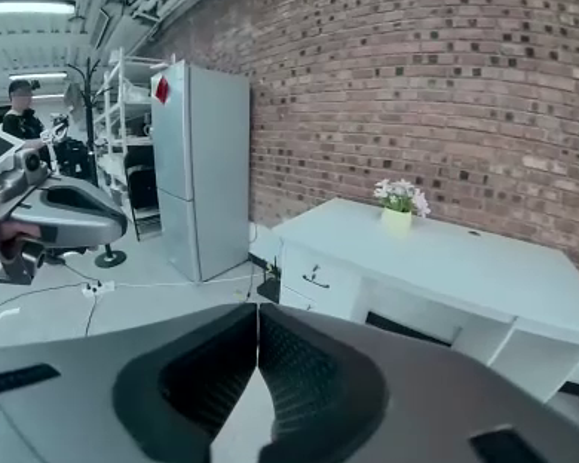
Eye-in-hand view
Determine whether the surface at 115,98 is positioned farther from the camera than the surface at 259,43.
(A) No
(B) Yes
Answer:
B
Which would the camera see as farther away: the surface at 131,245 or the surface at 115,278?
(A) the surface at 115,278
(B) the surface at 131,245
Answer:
B
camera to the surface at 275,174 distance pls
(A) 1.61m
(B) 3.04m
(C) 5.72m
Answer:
A
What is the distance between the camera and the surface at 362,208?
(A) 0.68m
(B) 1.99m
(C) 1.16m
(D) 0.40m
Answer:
C
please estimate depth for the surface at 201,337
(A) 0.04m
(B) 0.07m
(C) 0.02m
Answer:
B
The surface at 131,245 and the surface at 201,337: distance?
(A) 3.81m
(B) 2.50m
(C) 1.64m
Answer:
B
